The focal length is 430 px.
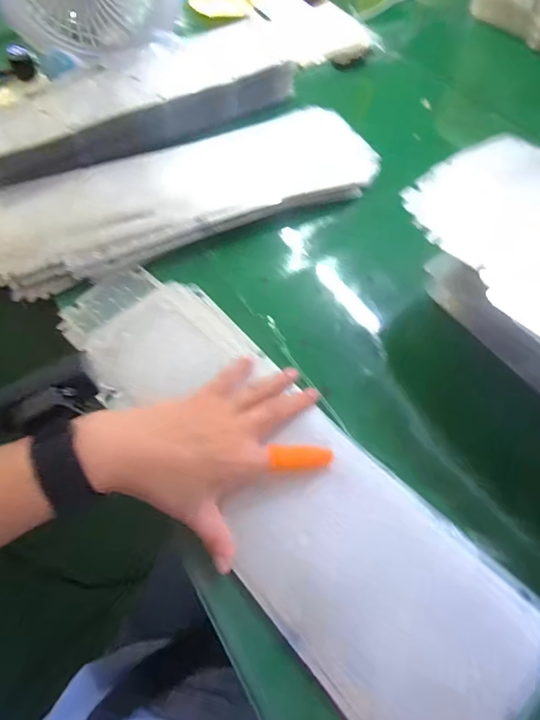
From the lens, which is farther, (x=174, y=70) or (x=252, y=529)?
(x=174, y=70)

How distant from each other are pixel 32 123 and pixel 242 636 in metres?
0.598

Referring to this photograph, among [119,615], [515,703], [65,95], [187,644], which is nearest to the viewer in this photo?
[515,703]

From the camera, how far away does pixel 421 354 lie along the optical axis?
1.658ft

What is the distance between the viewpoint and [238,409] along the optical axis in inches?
14.19

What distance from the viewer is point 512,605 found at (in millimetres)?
303

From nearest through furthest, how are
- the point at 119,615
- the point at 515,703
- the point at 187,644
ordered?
1. the point at 515,703
2. the point at 187,644
3. the point at 119,615

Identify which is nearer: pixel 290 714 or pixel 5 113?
pixel 290 714

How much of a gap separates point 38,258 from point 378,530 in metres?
0.416

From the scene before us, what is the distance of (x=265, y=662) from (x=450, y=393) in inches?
12.63

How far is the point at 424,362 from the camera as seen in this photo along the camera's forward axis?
507mm

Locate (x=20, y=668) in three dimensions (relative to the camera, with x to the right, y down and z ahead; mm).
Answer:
(-220, 269, 426)

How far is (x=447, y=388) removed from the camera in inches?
19.44

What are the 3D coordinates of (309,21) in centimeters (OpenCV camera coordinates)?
(7.0, -59.2, 69.2)

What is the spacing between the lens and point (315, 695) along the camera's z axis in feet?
1.016

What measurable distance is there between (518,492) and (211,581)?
314 mm

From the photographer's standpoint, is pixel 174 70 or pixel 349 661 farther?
pixel 174 70

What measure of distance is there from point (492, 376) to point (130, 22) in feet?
2.330

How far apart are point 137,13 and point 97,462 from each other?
26.12 inches

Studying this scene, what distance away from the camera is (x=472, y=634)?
29.6 cm

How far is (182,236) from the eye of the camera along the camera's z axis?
468mm

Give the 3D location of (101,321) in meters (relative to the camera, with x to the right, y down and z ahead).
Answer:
(-0.172, -0.043, 0.452)

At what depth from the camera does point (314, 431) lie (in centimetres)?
37.1
